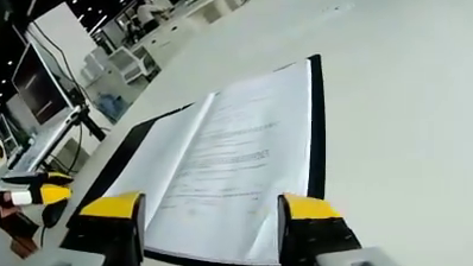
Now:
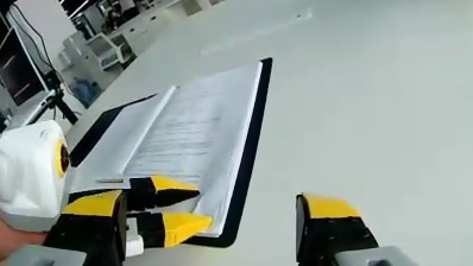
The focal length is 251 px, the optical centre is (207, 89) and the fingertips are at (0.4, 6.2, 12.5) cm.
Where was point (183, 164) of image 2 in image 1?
[238, 180]
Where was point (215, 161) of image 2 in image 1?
[277, 174]
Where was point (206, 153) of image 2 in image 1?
[263, 165]
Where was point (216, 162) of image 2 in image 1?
[279, 175]
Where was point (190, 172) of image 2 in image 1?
[248, 189]
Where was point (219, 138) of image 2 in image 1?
[277, 147]
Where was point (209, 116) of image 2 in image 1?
[261, 124]
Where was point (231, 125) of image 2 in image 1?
[288, 131]
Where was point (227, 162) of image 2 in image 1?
[292, 174]
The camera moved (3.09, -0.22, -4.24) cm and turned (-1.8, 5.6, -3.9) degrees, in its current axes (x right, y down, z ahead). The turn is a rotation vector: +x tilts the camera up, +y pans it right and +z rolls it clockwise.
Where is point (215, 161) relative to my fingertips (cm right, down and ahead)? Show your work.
In image 1: (277, 174)
Lens distortion: too large to triangulate
Depth by eye ≈ 26.9 cm
Right of the camera ≈ 0.9 cm
Down from the camera ≈ 8.0 cm
Offset = (right, down, depth) - fingertips = (0.9, 8.0, 26.9) - (0.4, 6.2, 12.5) = (0.5, 1.8, 14.4) cm
Between the fingers? no
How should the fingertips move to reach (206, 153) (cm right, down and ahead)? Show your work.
In image 1: (263, 165)
Lens distortion: too large to triangulate
Depth by eye ≈ 28.8 cm
Right of the camera ≈ -0.2 cm
Down from the camera ≈ 7.6 cm
Offset = (right, down, depth) - fingertips = (-0.2, 7.6, 28.8) - (0.4, 6.2, 12.5) = (-0.6, 1.4, 16.3) cm
Between the fingers? no
